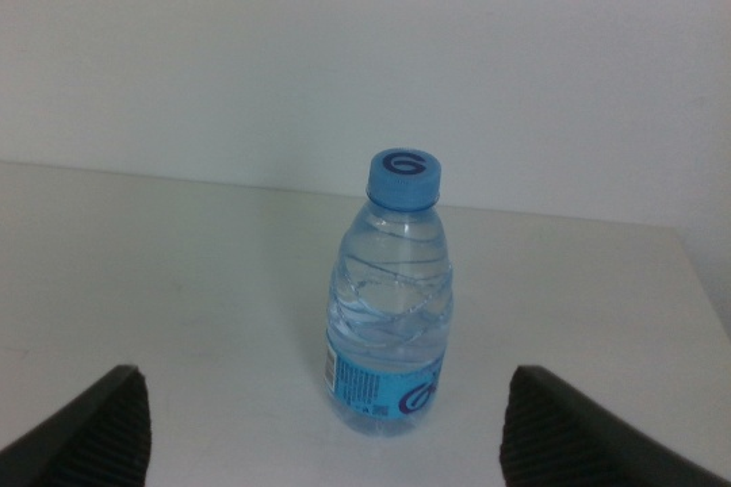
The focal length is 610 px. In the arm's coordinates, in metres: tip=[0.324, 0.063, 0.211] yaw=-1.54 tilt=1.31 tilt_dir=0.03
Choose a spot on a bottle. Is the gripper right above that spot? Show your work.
Bottle: at (391, 318)
Going straight down, the gripper lands: below the image
Error right in the image: about 0.037 m
Error up in the image: about 0.136 m
Image right, in the arm's axes = (cos(yaw), sin(yaw)) = (cos(-1.54), sin(-1.54)) = (0.031, -1.000)
Image up, in the arm's axes = (-sin(yaw), cos(yaw)) = (1.000, 0.031)
Move = error right * image right + error up * image up = 0.037 * (0.031, -1.000) + 0.136 * (1.000, 0.031) = (0.137, -0.033) m
Goal = tip + move = (0.324, 0.063) + (0.137, -0.033) = (0.461, 0.030) m
Length of the move = sqrt(0.137^2 + (-0.033)^2) = 0.141 m
Lined up (within 0.02 m)? 0.141 >= 0.02, so no
